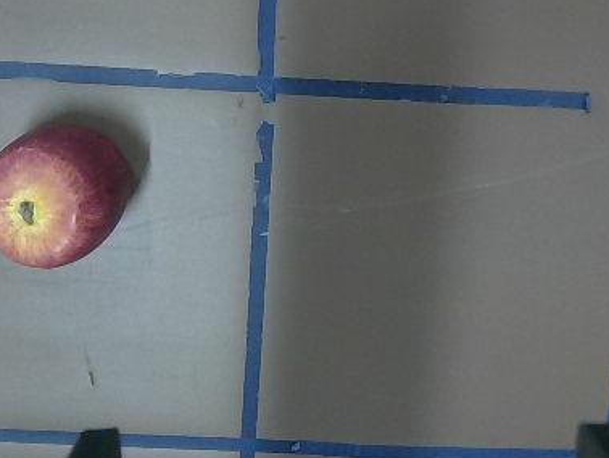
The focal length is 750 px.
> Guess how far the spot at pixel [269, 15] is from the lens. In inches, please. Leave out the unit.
16.2
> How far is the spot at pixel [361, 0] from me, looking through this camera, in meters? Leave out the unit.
0.409
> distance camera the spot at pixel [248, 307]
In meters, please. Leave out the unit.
0.481
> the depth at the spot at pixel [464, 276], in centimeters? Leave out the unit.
48.6
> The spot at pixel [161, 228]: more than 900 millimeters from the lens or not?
No.
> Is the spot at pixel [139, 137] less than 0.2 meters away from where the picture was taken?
No.
